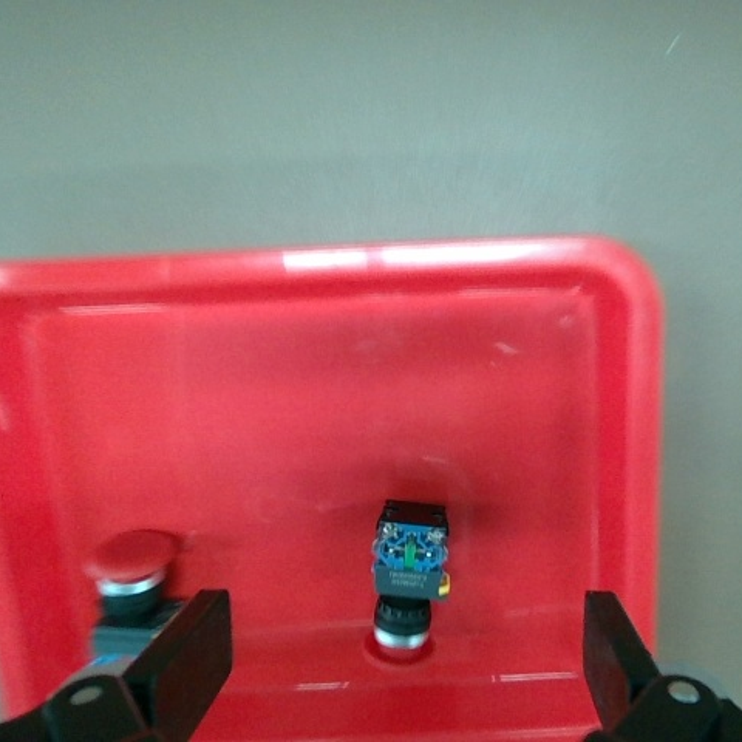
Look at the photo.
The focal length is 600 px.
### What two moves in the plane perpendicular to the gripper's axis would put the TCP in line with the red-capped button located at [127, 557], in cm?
Move 14.8 centimetres to the left and 3.8 centimetres down.

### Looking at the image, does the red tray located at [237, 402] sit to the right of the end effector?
no

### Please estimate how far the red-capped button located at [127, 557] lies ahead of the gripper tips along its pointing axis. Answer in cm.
Close to 12.7 centimetres.

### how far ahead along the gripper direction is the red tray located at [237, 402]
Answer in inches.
5.6 inches in the pointing direction.

